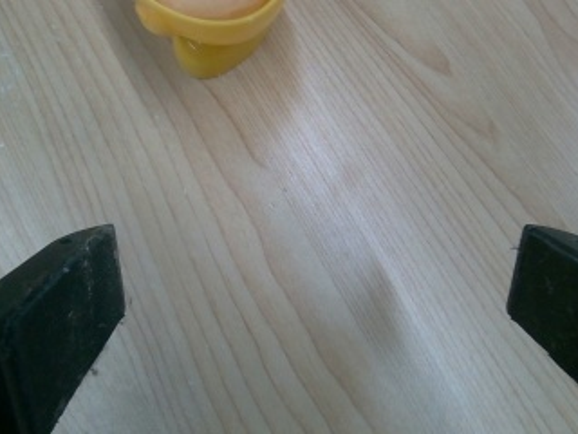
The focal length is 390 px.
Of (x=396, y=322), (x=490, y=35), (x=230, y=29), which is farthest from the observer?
(x=490, y=35)

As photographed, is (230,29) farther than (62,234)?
No

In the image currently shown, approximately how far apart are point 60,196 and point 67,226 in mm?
14

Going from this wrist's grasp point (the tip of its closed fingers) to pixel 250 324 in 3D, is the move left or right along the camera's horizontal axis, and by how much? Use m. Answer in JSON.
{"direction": "left", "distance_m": 0.023}

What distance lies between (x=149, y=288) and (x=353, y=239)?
0.086m

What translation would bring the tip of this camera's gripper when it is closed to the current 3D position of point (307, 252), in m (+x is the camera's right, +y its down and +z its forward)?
(0.001, 0.008, 0.050)

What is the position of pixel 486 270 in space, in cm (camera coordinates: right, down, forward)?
(8.0, 2.2, 16.0)

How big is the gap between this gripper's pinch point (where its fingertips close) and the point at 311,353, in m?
0.063

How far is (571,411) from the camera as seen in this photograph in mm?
150

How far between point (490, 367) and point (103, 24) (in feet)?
0.741

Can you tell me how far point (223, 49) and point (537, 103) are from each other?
0.457 ft

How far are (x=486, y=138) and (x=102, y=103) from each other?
172mm

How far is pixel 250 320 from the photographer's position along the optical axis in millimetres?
157

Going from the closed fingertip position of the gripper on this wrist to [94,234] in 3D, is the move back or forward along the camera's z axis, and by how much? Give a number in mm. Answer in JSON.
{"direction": "back", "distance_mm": 29}

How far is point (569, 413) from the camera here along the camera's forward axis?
150 mm

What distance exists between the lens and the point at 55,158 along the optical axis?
170 mm

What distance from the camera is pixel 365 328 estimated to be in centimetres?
15.6

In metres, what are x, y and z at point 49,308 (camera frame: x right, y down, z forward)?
(-0.040, 0.015, 0.065)

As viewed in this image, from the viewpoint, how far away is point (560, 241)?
78mm

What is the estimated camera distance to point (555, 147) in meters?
0.171

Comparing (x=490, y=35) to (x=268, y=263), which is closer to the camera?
(x=268, y=263)

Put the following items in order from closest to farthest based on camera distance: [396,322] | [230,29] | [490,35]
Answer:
[230,29] → [396,322] → [490,35]

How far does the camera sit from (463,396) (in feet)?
0.495

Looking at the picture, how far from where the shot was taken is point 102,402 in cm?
15.0

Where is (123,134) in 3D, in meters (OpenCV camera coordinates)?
(-0.073, -0.036, 0.172)

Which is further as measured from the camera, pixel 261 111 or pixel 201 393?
pixel 261 111

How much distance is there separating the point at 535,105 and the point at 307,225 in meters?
0.115
